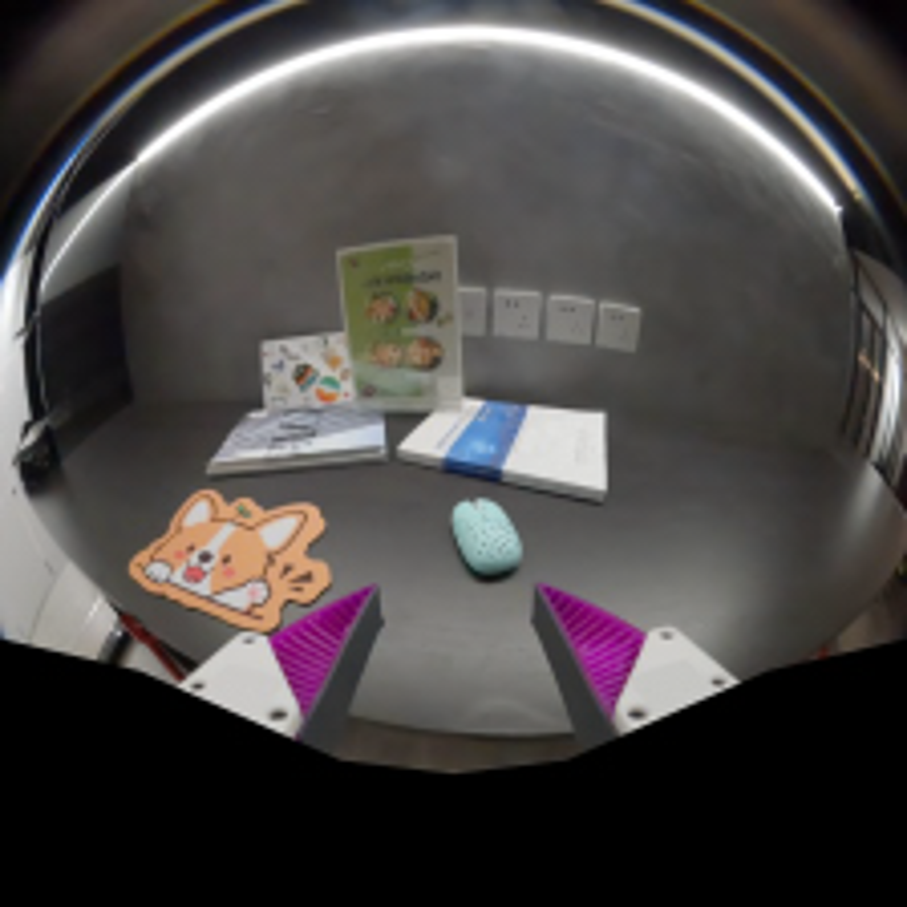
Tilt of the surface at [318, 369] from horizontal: 74°
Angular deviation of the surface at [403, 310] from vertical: 1°
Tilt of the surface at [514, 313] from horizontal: 89°
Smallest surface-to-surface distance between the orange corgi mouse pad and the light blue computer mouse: 13.2 cm
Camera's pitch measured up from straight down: 60°
